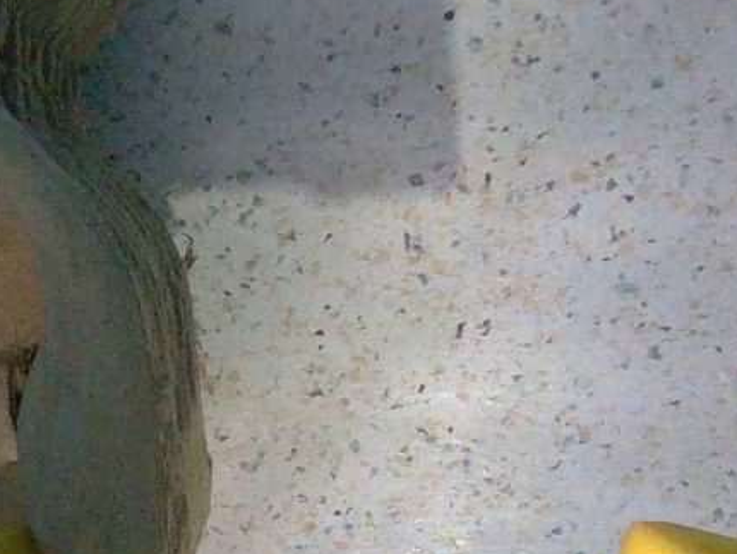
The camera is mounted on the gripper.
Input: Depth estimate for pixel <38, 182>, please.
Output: 0.080 m
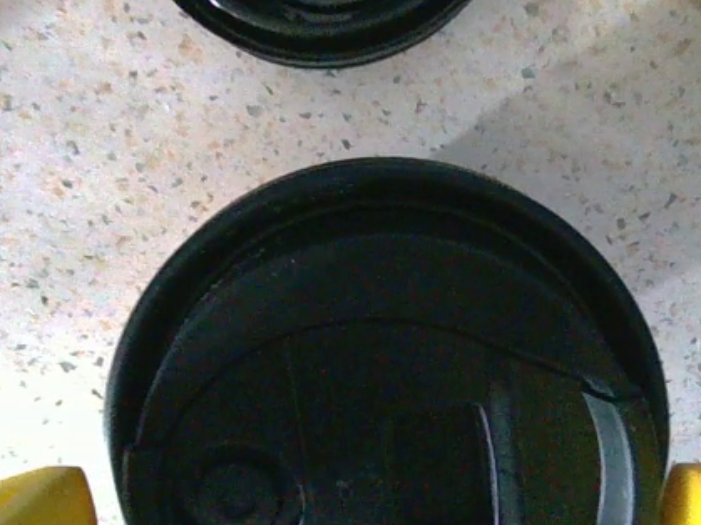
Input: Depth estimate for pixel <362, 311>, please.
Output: 0.085 m
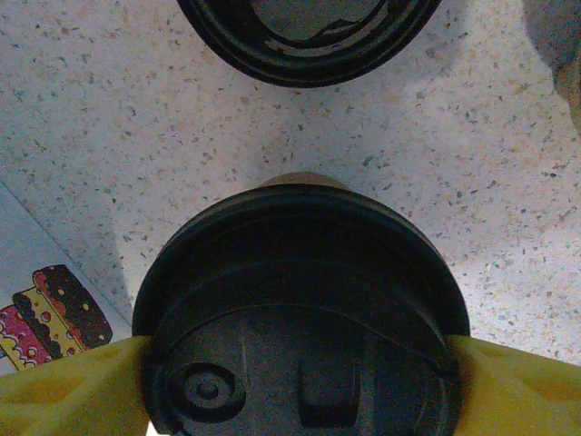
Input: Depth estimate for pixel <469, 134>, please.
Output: 0.160 m
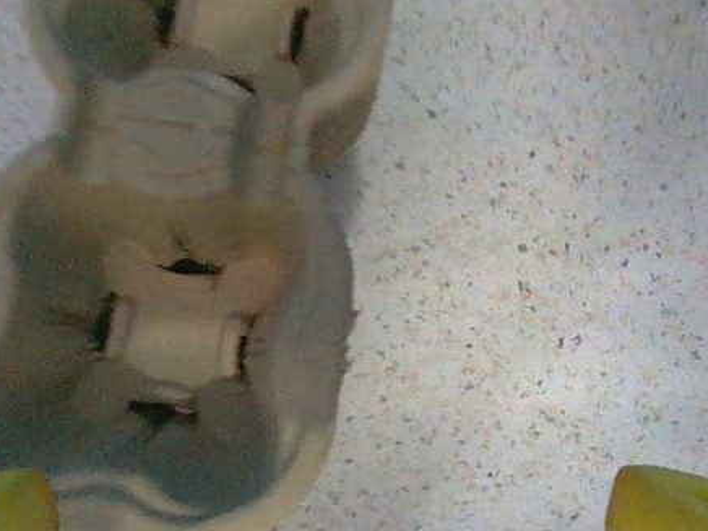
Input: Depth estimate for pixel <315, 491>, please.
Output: 0.236 m
